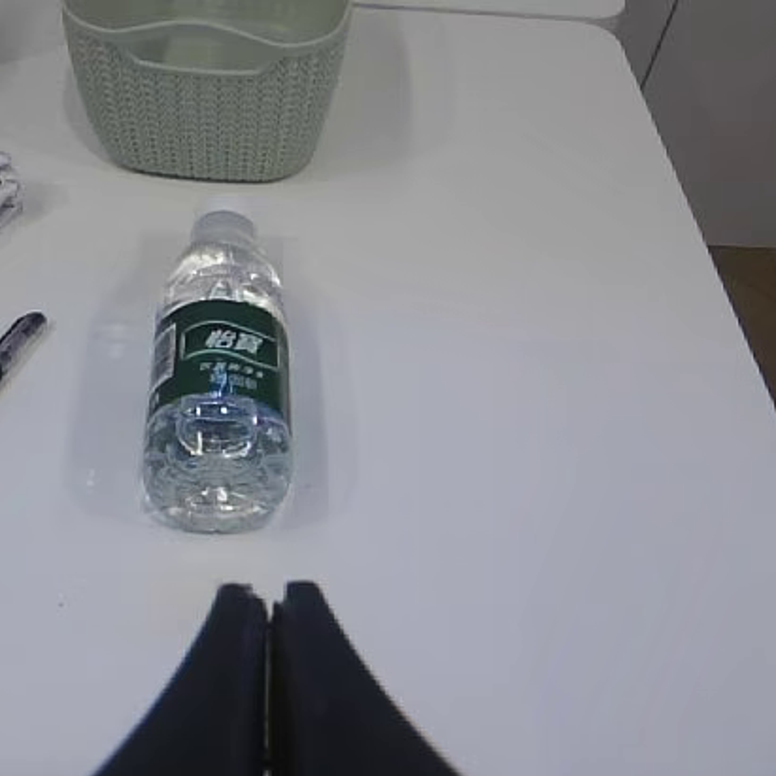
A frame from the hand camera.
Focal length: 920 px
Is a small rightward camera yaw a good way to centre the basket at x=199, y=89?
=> no
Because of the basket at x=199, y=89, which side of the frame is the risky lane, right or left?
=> left
